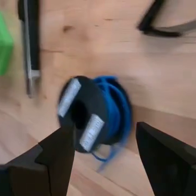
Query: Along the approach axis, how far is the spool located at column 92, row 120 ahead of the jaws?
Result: 3.3 cm
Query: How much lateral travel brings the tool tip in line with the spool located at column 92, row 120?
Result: 0.9 cm left
